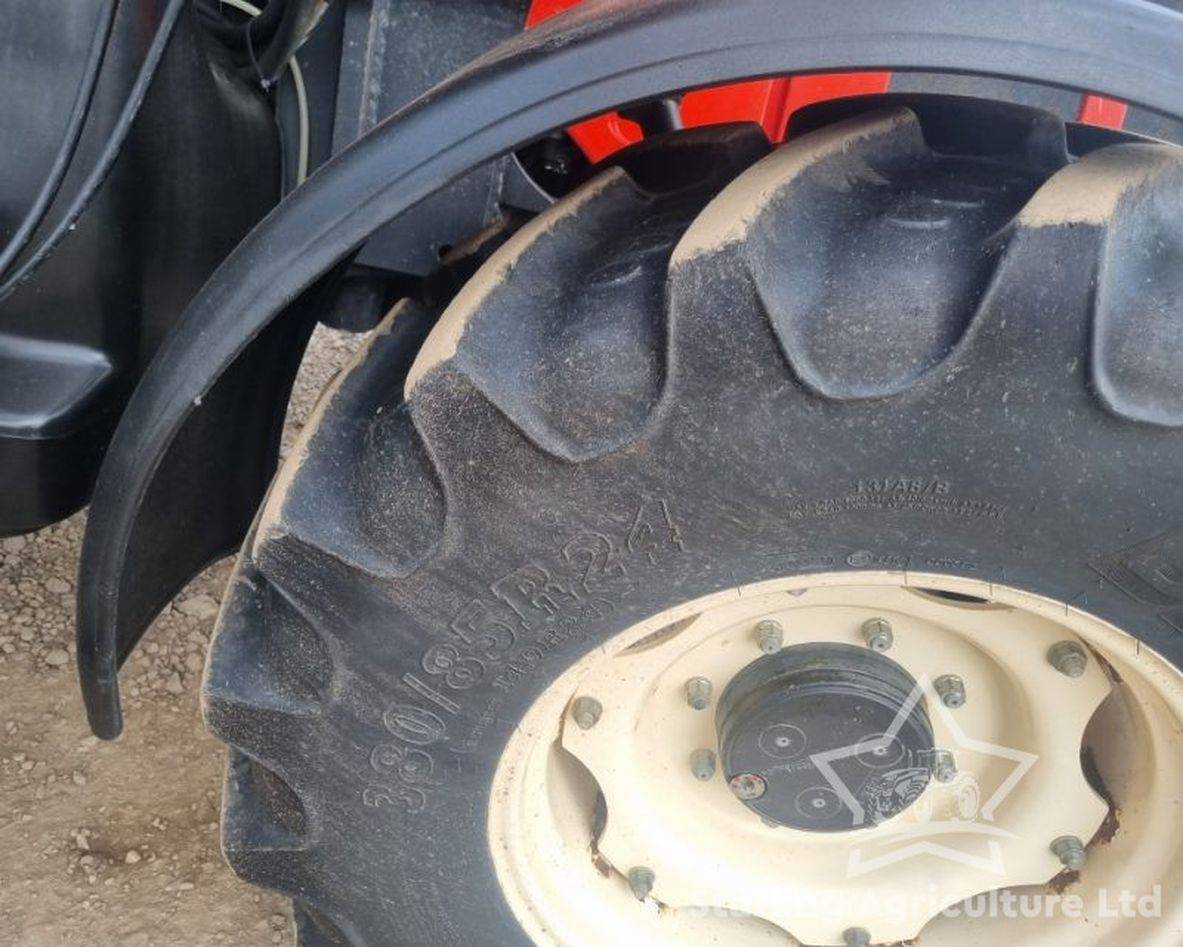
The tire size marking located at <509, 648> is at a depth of 1.57 meters.
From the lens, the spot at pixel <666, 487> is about 1.48 meters away.
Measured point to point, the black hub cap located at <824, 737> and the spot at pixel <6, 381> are 0.84 meters apart.
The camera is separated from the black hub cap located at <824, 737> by 1.71 meters.
